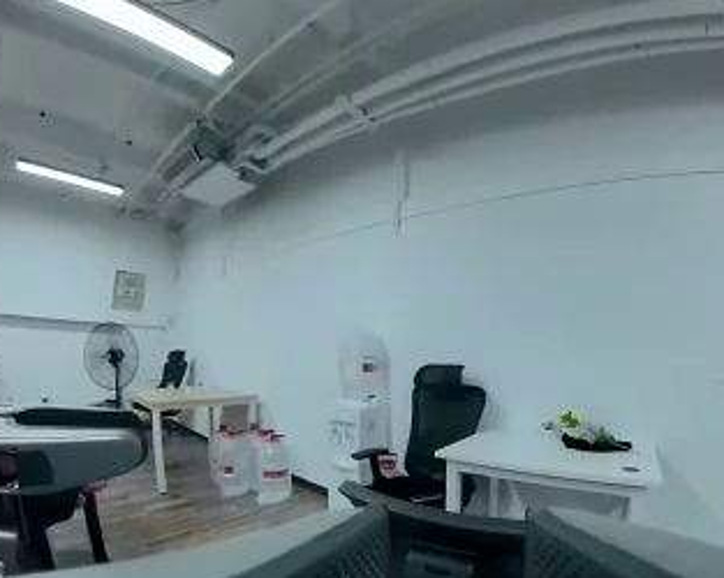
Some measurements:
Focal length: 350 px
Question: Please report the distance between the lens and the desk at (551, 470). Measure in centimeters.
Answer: Roughly 118.4cm.

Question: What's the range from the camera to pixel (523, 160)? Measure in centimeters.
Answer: Roughly 222.8cm.

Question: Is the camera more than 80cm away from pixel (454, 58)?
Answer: Yes.

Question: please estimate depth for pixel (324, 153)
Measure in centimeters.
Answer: Roughly 379.0cm.

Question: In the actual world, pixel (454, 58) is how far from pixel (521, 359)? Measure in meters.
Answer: Roughly 1.921m.

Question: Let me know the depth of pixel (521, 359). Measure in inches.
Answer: Roughly 76.7in.

